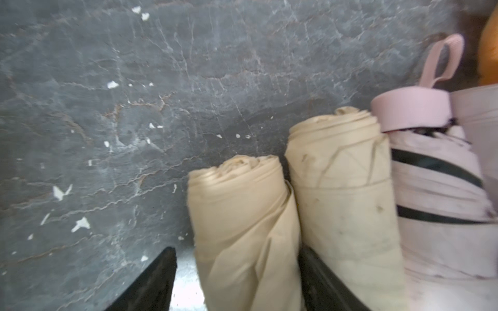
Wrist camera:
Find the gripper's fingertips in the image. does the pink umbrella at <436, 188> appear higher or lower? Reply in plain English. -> The pink umbrella at <436, 188> is higher in the image.
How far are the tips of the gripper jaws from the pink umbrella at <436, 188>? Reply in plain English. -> Something like 11.0 cm.
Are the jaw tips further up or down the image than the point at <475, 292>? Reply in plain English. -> In the image, the jaw tips appear further up.
